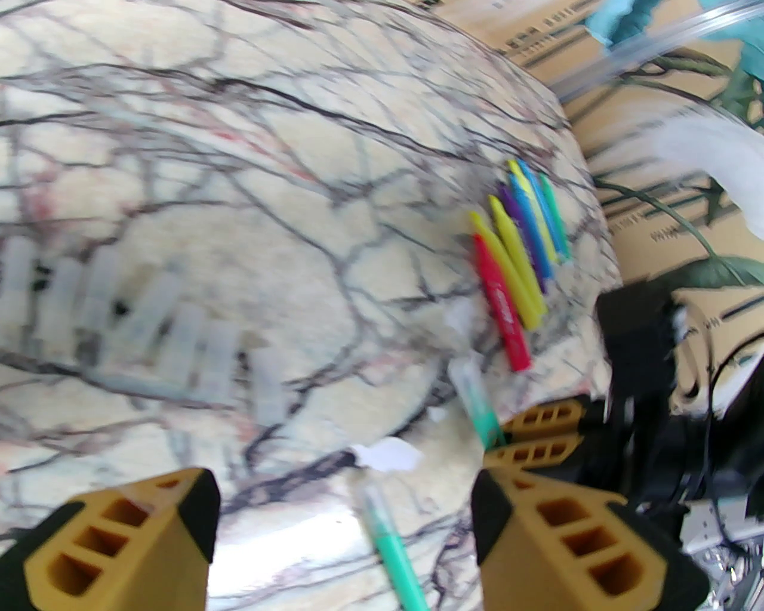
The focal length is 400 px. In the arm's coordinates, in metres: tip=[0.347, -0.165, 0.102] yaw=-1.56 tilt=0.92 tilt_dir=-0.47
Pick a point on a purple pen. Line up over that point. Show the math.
Purple pen: pixel (510, 204)
Going straight down, the gripper lands at: (220, 446)
Gap right in the image ≈ 0.249 m
Gap up in the image ≈ 0.198 m
Image right, in the arm's axes = (cos(yaw), sin(yaw)) = (cos(-1.56), sin(-1.56)) = (0.011, -1.000)
Image up, in the arm's axes = (-sin(yaw), cos(yaw)) = (1.000, 0.011)
Move = gap right · image right + gap up · image up = 0.249 · (0.011, -1.000) + 0.198 · (1.000, 0.011) = (0.201, -0.247) m
New position = tip + move = (0.347, -0.165) + (0.201, -0.247) = (0.548, -0.412) m
Distance to move = √(0.201² + (-0.247)²) = 0.318 m
Lined up already (within 0.02 m)? 0.318 ≥ 0.02, so no
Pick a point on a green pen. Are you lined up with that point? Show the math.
Green pen: pixel (547, 190)
Going straight down, the gripper lands at: (220, 446)
Gap right in the image ≈ 0.352 m
Gap up in the image ≈ 0.256 m
Image right, in the arm's axes = (cos(yaw), sin(yaw)) = (cos(-1.56), sin(-1.56)) = (0.011, -1.000)
Image up, in the arm's axes = (-sin(yaw), cos(yaw)) = (1.000, 0.011)
Move = gap right · image right + gap up · image up = 0.352 · (0.011, -1.000) + 0.256 · (1.000, 0.011) = (0.260, -0.349) m
New position = tip + move = (0.347, -0.165) + (0.260, -0.349) = (0.607, -0.514) m
Distance to move = √(0.260² + (-0.349)²) = 0.435 m
Lined up (within 0.02 m)? 0.435 ≥ 0.02, so no
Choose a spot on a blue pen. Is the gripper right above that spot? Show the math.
Blue pen: pixel (558, 243)
Going straight down, the gripper lands at: (220, 446)
Gap right in the image ≈ 0.340 m
Gap up in the image ≈ 0.182 m
Image right, in the arm's axes = (cos(yaw), sin(yaw)) = (cos(-1.56), sin(-1.56)) = (0.011, -1.000)
Image up, in the arm's axes = (-sin(yaw), cos(yaw)) = (1.000, 0.011)
Move = gap right · image right + gap up · image up = 0.340 · (0.011, -1.000) + 0.182 · (1.000, 0.011) = (0.186, -0.338) m
New position = tip + move = (0.347, -0.165) + (0.186, -0.338) = (0.533, -0.503) m
Distance to move = √(0.186² + (-0.338)²) = 0.386 m
Lined up (within 0.02 m)? 0.386 ≥ 0.02, so no
